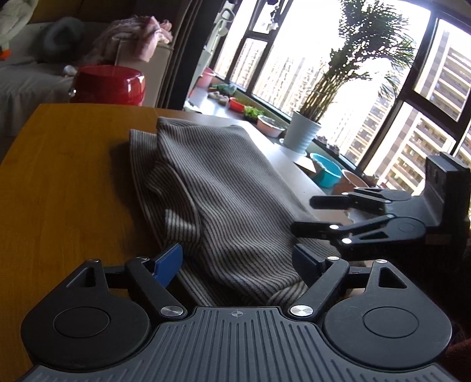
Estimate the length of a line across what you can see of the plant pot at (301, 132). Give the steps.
Real size ≈ 26.3 cm
Edge pixels: (288, 127), (312, 140)
Apparent size = sqrt((312 - 288)^2 + (140 - 127)^2) = 27 px
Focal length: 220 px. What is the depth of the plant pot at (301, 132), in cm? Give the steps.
Distance from the camera = focal length * real size / apparent size = 220 * 26.3 / 27 = 214.3 cm
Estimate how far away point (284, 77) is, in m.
2.630
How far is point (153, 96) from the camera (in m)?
0.891
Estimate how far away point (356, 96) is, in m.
1.851
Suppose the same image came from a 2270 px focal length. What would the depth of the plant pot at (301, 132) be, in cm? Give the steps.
Distance from the camera = focal length * real size / apparent size = 2270 * 26.3 / 27 = 2211.1 cm
